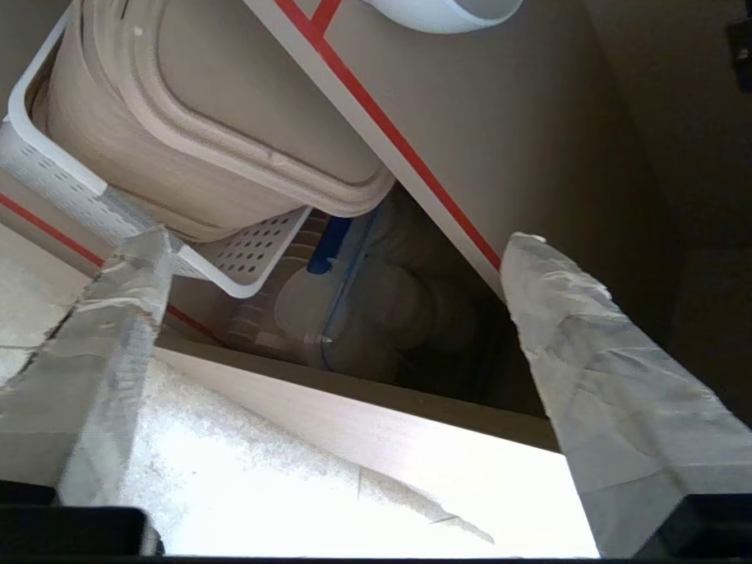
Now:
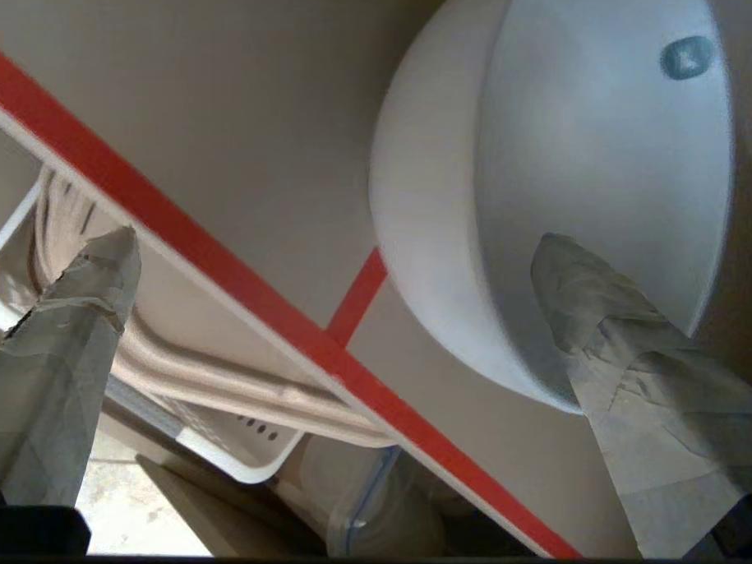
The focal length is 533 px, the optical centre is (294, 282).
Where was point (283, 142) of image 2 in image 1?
out of view
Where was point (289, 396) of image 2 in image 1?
[276, 159]
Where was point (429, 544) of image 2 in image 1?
[386, 361]
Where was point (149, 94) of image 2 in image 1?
out of view
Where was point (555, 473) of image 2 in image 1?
[465, 175]
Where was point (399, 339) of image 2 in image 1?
[355, 40]
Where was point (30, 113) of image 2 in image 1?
out of view
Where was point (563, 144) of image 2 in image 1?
out of view
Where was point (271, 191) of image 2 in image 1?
out of view
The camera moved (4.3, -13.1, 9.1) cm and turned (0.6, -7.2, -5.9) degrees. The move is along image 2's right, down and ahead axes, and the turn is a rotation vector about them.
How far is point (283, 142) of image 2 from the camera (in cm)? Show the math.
Match in image 1: out of view, so can't triangulate
Estimated depth: about 13.8 cm
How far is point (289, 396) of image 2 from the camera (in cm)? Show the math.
Match in image 1: (276, 159)
Lens distortion: small
With the camera's turn undone = (276, 159) rotated by (-0.6, 7.2, 5.9) degrees = (355, 167)
Shift in y = 167 - 396 = -229 px
Pixels from centre = 167 - 282 = -115 px
Depth = (focal length * move down - pixels from centre * move ahead) / shift = (533 * (-13.1) - (-115) * 9.1) / (-229) = (-6982.3 - (-1046.5)) / (-229) = -5935.8 / (-229) = 25.9 cm
